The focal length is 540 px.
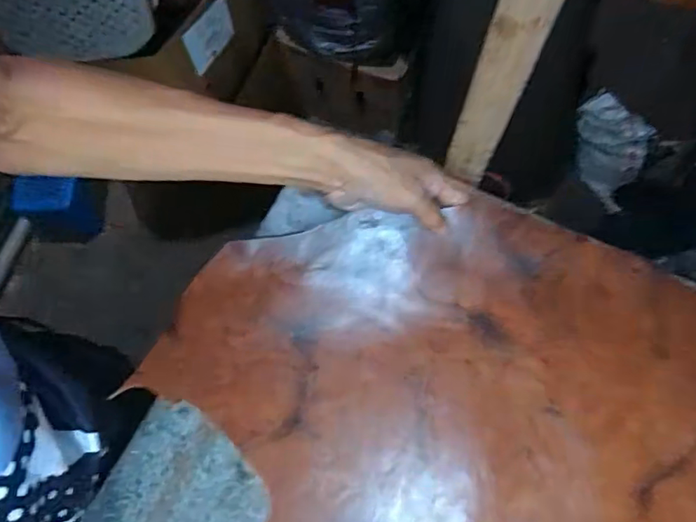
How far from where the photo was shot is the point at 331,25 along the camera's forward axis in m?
1.265

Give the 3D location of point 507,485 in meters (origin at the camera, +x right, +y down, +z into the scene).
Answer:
(0.129, 0.183, 0.439)

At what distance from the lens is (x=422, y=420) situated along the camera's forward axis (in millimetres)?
456

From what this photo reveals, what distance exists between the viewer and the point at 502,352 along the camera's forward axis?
470 mm

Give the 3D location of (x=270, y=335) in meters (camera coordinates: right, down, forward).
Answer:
(-0.068, 0.065, 0.474)

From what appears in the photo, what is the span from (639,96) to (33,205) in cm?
147.7

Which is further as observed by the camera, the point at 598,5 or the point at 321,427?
the point at 598,5

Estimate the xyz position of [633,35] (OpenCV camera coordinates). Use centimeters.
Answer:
(58.1, -45.8, 111.7)

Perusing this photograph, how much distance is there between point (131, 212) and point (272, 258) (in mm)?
1204

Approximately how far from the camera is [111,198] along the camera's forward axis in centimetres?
152.6

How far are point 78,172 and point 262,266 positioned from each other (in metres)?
0.165

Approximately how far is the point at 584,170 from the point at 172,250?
3.772ft

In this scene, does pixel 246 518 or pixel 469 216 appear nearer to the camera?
pixel 246 518

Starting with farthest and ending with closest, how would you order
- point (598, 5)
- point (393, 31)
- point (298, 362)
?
1. point (393, 31)
2. point (598, 5)
3. point (298, 362)

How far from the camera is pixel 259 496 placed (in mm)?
437

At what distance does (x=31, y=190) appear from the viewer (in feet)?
4.419

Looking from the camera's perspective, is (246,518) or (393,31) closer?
(246,518)

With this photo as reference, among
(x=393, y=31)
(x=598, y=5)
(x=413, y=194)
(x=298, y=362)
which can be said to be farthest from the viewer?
(x=393, y=31)

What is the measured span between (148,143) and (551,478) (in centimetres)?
40.3

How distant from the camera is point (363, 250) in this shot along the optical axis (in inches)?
18.80

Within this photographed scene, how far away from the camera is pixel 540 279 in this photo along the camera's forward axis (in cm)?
48.3

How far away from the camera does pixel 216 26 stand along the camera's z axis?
1.167 m

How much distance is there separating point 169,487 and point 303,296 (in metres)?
0.191
